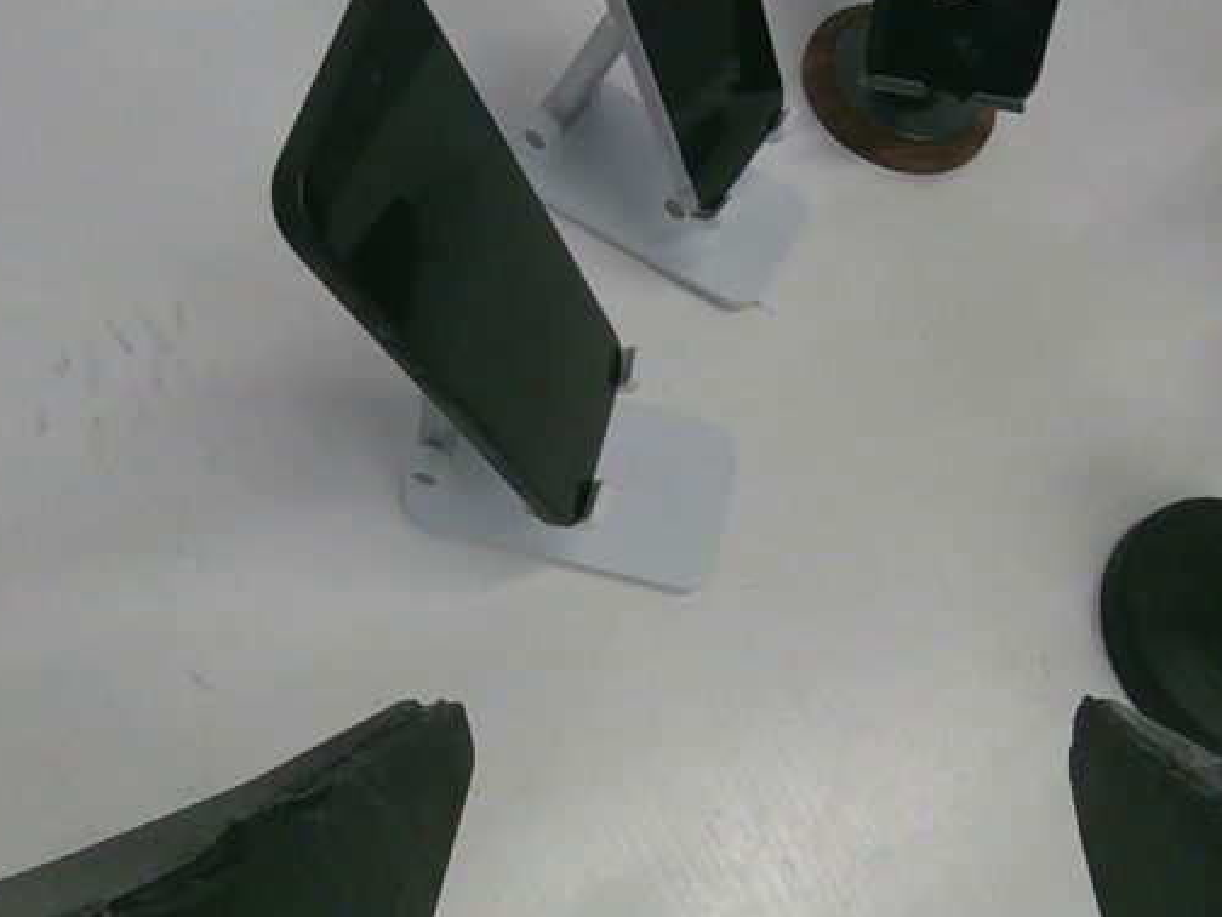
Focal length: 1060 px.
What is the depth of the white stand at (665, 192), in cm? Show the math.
Actual span ≈ 10.6 cm
Opposite edges: (554, 90), (766, 285)
Span in pixels = sqrt((766 - 554)^2 + (285 - 90)^2) = 288 px
Distance from the camera = focal length * actual span / span in pixels = 1060 * 10.6 / 288 = 39.0 cm
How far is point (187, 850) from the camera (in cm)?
8.8
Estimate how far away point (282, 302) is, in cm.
37.3
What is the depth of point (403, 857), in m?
0.124
